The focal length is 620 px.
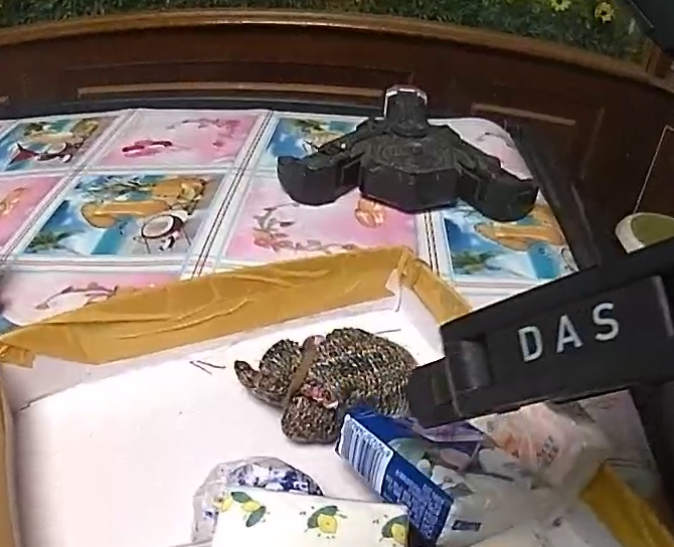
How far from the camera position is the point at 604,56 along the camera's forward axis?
1.209 meters

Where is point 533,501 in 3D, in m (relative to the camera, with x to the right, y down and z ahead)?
(0.069, 0.079, 0.198)

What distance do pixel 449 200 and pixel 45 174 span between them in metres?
0.348

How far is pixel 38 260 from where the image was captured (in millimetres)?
394

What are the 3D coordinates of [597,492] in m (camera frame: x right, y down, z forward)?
(0.101, 0.083, 0.215)

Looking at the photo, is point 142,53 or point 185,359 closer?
point 185,359

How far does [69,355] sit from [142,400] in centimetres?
4.3

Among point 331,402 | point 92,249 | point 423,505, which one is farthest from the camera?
point 92,249

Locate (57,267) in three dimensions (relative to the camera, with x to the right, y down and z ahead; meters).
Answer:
(-0.186, -0.013, 0.386)

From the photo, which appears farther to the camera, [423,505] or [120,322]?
[120,322]

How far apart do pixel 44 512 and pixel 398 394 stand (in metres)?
0.161

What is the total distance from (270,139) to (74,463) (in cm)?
38.1

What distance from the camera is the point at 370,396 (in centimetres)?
24.5

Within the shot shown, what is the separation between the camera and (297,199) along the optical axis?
465 mm

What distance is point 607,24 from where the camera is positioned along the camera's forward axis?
1.189m

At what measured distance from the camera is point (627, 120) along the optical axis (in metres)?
1.239

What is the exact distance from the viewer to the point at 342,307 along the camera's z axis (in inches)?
13.40

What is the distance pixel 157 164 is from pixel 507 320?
0.463 metres

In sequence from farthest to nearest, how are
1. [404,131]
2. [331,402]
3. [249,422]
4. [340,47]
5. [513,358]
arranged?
[340,47]
[404,131]
[249,422]
[331,402]
[513,358]

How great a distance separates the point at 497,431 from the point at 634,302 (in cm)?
15.9

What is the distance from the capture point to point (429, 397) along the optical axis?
175 mm

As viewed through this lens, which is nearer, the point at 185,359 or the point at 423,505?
the point at 423,505

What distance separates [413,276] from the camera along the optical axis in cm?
32.9
